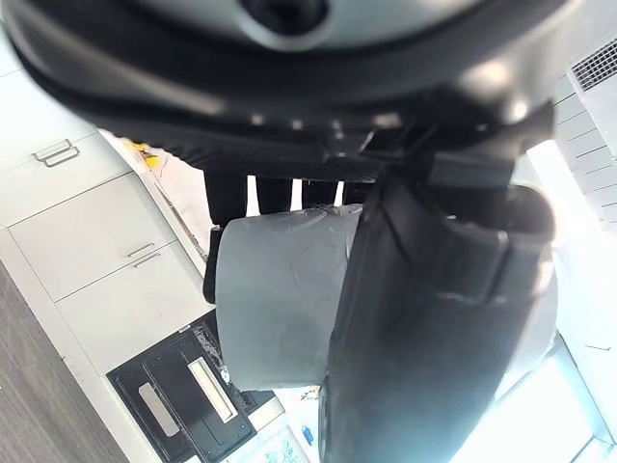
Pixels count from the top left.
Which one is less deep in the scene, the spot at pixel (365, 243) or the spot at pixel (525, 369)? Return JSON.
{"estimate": "spot at pixel (365, 243)"}
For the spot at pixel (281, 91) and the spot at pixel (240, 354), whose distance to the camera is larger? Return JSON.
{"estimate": "spot at pixel (240, 354)"}
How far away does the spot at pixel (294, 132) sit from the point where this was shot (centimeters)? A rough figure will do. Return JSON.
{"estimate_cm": 6}
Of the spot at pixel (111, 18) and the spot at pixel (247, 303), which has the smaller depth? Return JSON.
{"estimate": "spot at pixel (111, 18)"}
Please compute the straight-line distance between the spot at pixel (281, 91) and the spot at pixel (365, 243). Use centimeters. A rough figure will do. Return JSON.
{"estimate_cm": 3}
